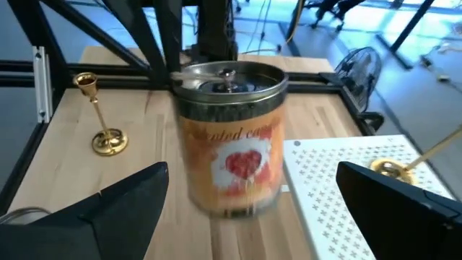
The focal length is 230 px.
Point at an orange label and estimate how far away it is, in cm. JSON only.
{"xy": [233, 149], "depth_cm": 13.1}
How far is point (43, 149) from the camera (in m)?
0.440
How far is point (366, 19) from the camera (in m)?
3.410
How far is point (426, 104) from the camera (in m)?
2.276
